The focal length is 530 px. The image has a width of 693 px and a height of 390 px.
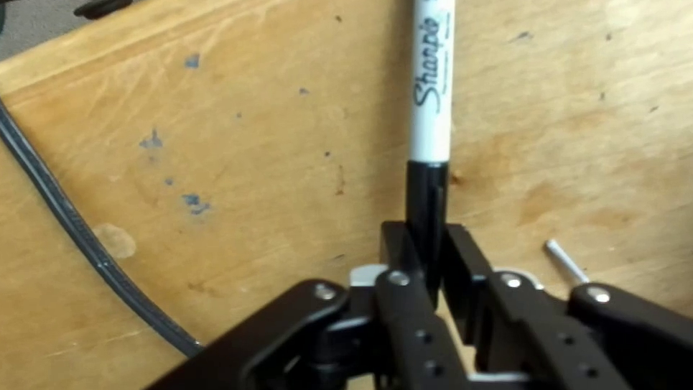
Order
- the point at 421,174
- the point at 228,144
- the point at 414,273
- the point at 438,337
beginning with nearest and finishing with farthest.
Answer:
1. the point at 438,337
2. the point at 414,273
3. the point at 421,174
4. the point at 228,144

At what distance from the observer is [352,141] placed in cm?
17.8

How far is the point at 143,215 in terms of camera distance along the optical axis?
18.9 cm

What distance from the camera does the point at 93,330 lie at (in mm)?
210

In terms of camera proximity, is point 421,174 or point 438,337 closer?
point 438,337

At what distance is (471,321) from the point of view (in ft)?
0.450

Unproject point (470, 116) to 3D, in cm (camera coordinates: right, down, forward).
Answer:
(4.0, -2.6, 17.5)

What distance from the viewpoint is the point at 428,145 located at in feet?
0.511

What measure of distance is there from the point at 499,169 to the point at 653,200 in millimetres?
55

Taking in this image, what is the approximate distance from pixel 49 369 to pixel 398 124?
0.178 metres

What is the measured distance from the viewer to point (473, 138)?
7.01 inches

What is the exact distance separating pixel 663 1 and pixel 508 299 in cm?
10.8

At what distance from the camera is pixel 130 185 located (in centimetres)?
18.5

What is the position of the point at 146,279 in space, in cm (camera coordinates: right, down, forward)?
(-7.7, 3.2, 20.0)

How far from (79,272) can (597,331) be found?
6.99 inches

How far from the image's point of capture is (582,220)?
7.47 inches

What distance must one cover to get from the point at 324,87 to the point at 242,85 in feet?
0.087

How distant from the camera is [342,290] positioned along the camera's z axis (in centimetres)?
12.2

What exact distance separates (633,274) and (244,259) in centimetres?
14.4

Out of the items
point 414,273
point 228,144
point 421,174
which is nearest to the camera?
point 414,273

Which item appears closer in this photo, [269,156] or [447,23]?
[447,23]

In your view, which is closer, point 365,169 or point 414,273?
point 414,273

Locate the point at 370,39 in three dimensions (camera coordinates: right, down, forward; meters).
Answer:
(0.007, -0.049, 0.165)
